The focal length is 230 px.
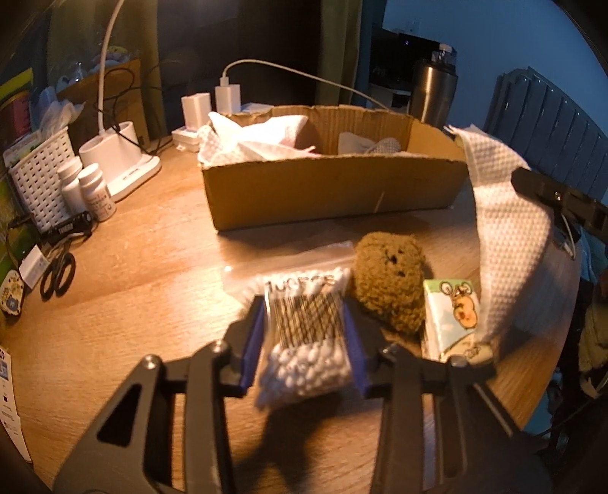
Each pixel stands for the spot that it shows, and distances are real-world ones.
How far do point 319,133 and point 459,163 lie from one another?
16.2cm

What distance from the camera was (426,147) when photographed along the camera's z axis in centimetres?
25.2

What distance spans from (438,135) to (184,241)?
302 mm

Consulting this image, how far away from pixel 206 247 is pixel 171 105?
1.568 ft

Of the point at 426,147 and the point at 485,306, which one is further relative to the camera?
the point at 426,147

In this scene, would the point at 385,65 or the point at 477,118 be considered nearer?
the point at 385,65

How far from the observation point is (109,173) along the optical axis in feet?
0.713

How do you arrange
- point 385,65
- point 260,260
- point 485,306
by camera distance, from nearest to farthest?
point 485,306, point 260,260, point 385,65

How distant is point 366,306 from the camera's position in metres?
0.130

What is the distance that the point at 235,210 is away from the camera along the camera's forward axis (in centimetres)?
17.4

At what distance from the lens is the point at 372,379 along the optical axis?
6.6 centimetres

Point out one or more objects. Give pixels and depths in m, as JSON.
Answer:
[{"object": "bench", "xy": [152, 266], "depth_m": 0.161}, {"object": "swab bag", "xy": [304, 334], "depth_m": 0.105}]

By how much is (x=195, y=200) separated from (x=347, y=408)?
0.739 ft

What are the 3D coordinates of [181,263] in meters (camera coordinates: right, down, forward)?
(-0.095, 0.014, 0.166)

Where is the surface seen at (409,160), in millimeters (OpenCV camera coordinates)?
(84, -67, 161)

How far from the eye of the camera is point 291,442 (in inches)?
3.54

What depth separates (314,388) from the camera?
97mm

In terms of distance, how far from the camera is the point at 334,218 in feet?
0.683
